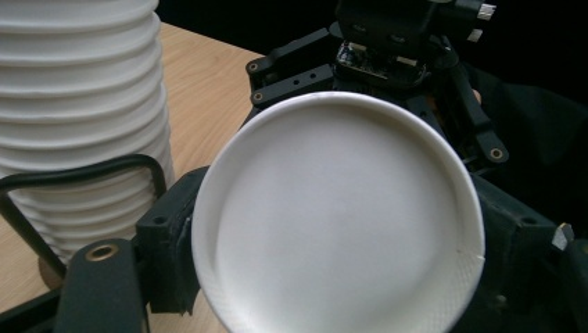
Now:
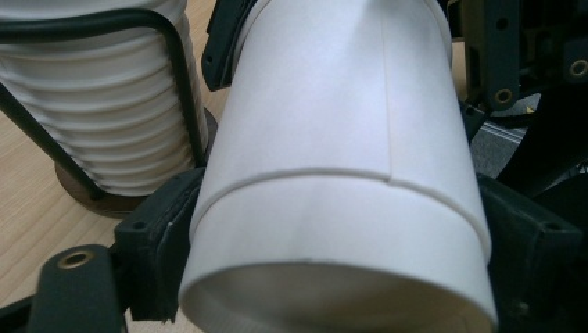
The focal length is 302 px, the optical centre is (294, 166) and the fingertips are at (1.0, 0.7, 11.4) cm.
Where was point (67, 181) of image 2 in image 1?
[47, 274]
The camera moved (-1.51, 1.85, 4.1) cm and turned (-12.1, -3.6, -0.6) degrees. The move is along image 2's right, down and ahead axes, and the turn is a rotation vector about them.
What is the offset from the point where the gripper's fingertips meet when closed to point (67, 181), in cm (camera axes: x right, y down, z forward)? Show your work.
Same point in image 1: (47, 274)
Lens distortion: small
With the camera's turn undone = (47, 274) rotated by (12.1, 3.6, 0.6) degrees = (87, 201)
Parallax in x = 87 - 67 = 20 px
Pixels from centre = 87 - 294 = -207 px
Depth = (focal length · move right - pixels from centre · move ahead) / parallax = (302 · (-1.51) - (-207) · 4.1) / 20 = (-456.02 - (-848.7)) / 20 = 392.68 / 20 = 19.6 cm
Right of the camera ≈ -14.9 cm
Down from the camera ≈ 0.9 cm
Offset = (right, down, depth) - fingertips = (-14.9, 0.9, 19.6) - (1.0, 0.7, 11.4) = (-15.9, 0.2, 8.2) cm
Between the fingers? no
